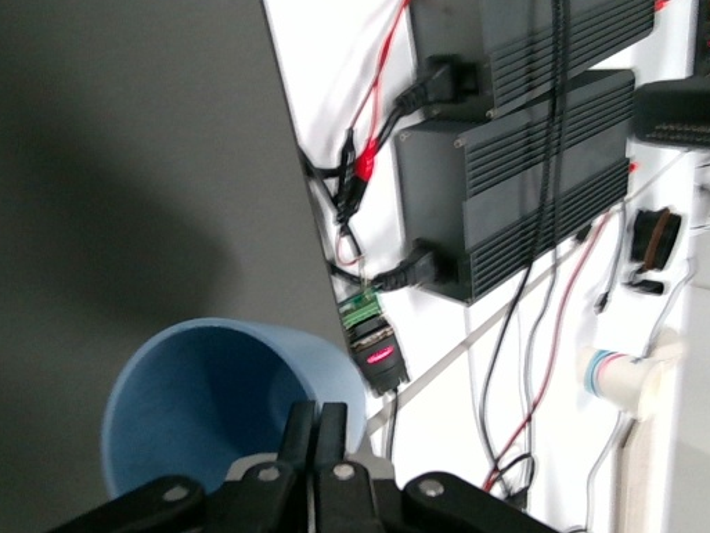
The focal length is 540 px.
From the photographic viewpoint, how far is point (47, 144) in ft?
0.698

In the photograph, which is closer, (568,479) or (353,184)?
(353,184)

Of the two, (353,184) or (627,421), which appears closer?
(353,184)

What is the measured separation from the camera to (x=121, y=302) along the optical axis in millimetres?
248

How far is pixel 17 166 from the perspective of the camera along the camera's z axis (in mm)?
207

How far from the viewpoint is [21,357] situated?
224 mm

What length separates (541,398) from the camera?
0.598 m

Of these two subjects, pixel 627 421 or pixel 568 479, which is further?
pixel 627 421

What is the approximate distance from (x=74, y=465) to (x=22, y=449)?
0.085ft

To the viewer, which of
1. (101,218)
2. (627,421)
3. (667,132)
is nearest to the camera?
(101,218)

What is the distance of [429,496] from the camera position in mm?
109

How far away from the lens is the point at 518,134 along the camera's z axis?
1.149 feet

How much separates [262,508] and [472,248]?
26.5 cm

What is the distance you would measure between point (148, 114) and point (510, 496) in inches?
21.71

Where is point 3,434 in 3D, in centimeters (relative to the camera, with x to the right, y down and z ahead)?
(-14.8, 7.1, 22.6)

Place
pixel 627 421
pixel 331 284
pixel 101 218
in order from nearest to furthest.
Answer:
pixel 101 218 < pixel 331 284 < pixel 627 421

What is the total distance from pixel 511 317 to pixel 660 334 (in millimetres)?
481

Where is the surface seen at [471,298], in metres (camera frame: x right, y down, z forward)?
(0.077, 0.021, 0.355)

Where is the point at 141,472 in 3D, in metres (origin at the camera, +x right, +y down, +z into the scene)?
(-0.073, 0.070, 0.184)

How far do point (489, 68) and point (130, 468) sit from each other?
0.902 feet

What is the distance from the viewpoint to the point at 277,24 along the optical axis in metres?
0.277

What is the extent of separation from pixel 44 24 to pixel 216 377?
0.500 feet

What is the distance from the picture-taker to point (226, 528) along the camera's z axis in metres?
0.095
